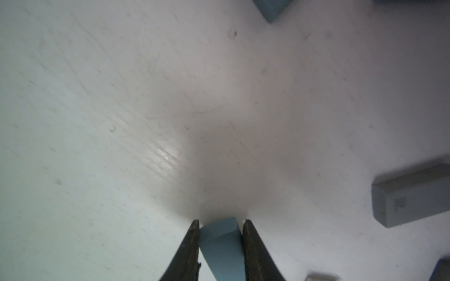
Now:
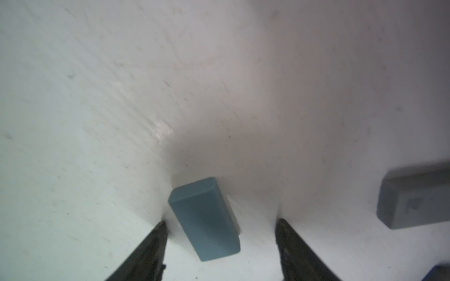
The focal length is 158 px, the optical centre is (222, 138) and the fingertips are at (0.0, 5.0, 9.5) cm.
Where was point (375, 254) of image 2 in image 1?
[380, 252]
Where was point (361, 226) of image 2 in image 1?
[360, 228]
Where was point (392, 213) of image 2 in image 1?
[384, 213]
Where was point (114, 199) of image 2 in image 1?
[144, 227]
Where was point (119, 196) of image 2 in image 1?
[149, 224]
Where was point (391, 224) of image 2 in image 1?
[386, 223]
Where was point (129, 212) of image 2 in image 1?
[157, 238]
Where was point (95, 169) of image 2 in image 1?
[129, 201]
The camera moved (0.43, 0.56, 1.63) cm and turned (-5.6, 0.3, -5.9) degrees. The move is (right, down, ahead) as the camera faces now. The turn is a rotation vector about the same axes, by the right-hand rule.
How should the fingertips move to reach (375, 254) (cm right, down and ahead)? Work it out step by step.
Match in image 1: (380, 252)
Lens distortion: small, but non-square pixels can throw off triangulation
Depth ≈ 9.4 cm
Right of the camera ≈ 9.1 cm
Down from the camera ≈ 6.5 cm
Offset = (right, down, depth) − fingertips = (9.1, 6.5, 9.4) − (0.0, 5.0, 9.5) = (9.1, 1.5, -0.1) cm
Would closing now pinch that exact spot? no
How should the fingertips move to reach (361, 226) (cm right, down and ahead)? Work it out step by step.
Match in image 1: (360, 228)
Lens distortion: small, but non-square pixels can throw off triangulation
Depth ≈ 8.6 cm
Right of the camera ≈ 7.6 cm
Down from the camera ≈ 4.5 cm
Offset = (right, down, depth) − fingertips = (7.6, 4.5, 8.6) − (0.0, 5.0, 9.5) = (7.6, -0.5, -0.9) cm
Would closing now pinch that exact spot? no
